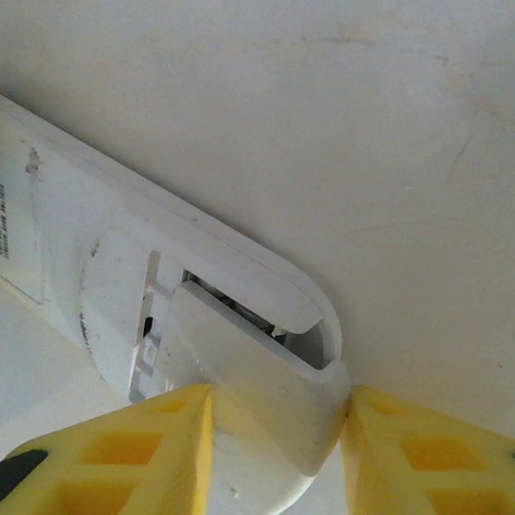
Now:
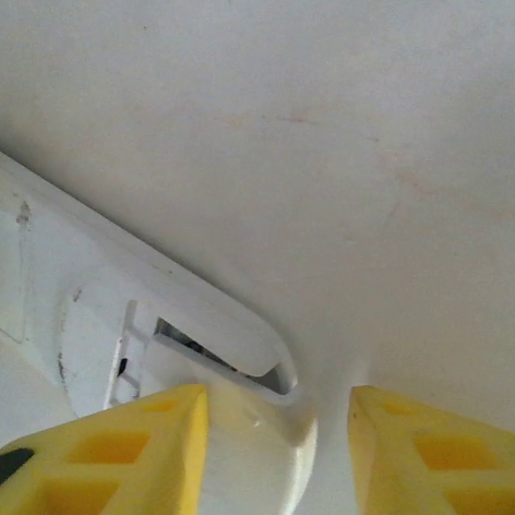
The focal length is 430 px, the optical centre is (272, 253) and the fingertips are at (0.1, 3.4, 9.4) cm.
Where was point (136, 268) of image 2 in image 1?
[159, 219]
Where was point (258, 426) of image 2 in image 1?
[286, 403]
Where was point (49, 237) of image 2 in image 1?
[62, 187]
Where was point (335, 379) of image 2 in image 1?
[384, 347]
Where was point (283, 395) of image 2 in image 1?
[319, 370]
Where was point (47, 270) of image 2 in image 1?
[62, 225]
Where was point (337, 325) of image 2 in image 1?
[389, 286]
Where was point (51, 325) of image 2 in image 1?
[71, 284]
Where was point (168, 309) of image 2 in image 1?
[194, 260]
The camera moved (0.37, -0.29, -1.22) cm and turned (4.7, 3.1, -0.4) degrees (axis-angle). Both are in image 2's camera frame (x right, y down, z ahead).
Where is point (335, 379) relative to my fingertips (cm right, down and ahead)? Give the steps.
Match in image 1: (384, 347)
Lens distortion: small
Without the rotation = (384, 347) rotated by (-4.7, -3.1, 0.4) degrees = (361, 384)
Disparity in x = 361 − 335 = 26 px
Pixels from centre = 361 − 272 = 89 px
Depth = (focal length × move right − pixels from centre × move ahead) / disparity = (430 × 0.37 − 89 × (-1.22)) / 26 = (159.1 − (-108.58)) / 26 = 267.68 / 26 = 10.3 cm
Right of the camera = (x − centre x) × depth / focal length = (335 − 272) × 10.3 / 430 = 1.5 cm
Down from the camera = (y − centre y) × depth / focal length = (379 − 253) × 10.3 / 430 = 3.0 cm
From the fingertips = (right, down, depth) − fingertips = (1.5, 3.0, 10.3) − (0.1, 3.4, 9.4) = (1.4, -0.4, 0.9) cm
Between the fingers? maybe
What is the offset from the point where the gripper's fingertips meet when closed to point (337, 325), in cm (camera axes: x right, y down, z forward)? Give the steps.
Match in image 1: (389, 286)
Lens distortion: small
Without the rotation = (389, 286) rotated by (-4.7, -3.1, 0.4) degrees = (365, 322)
Disparity in x = 365 − 337 = 28 px
Pixels from centre = 365 − 272 = 93 px
Depth = (focal length × move right − pixels from centre × move ahead) / disparity = (430 × 0.37 − 93 × (-1.22)) / 28 = (159.1 − (-113.46)) / 28 = 272.56 / 28 = 9.7 cm
Right of the camera = (x − centre x) × depth / focal length = (337 − 272) × 9.7 / 430 = 1.5 cm
Down from the camera = (y − centre y) × depth / focal length = (325 − 253) × 9.7 / 430 = 1.6 cm
From the fingertips = (right, down, depth) − fingertips = (1.5, 1.6, 9.7) − (0.1, 3.4, 9.4) = (1.4, -1.8, 0.3) cm
Between the fingers? maybe
